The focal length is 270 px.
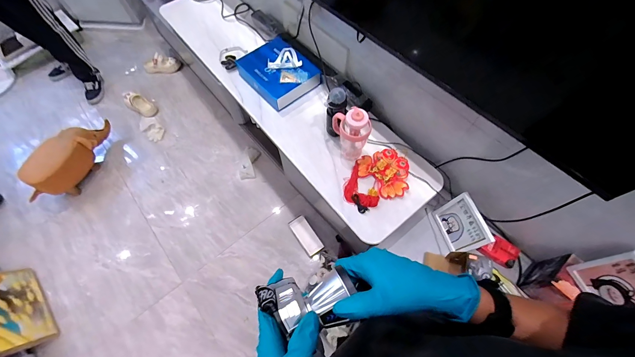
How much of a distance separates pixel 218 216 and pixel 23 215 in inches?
43.55

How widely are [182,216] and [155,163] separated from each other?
0.445 meters

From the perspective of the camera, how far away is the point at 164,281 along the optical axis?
1393 mm

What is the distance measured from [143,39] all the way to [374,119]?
2.166 m

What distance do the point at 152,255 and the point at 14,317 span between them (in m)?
0.566

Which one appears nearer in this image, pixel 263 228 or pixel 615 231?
pixel 615 231

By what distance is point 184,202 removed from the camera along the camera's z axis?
1.606 meters

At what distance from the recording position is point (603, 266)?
724 millimetres

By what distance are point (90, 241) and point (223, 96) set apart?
1089 mm

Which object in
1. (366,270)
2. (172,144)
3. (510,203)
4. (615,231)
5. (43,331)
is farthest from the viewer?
(172,144)

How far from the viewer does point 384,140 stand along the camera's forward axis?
3.558 feet

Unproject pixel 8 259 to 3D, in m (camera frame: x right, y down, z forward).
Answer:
(-1.606, 0.422, 1.407)

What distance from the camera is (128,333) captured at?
4.210 ft

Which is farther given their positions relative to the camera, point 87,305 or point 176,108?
point 176,108

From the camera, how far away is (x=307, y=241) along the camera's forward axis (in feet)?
4.877

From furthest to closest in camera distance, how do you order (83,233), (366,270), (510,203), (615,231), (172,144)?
(172,144)
(83,233)
(510,203)
(615,231)
(366,270)

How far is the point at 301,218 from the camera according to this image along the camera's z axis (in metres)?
1.523

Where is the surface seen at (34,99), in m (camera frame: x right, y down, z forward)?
(-2.066, -0.579, 1.972)

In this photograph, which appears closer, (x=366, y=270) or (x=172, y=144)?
(x=366, y=270)

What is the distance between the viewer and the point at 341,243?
1.385 m

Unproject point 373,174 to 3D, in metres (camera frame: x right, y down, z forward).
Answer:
(0.207, -0.015, 0.994)

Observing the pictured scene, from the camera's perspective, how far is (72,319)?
4.290 ft

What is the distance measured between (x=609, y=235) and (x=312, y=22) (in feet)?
3.940
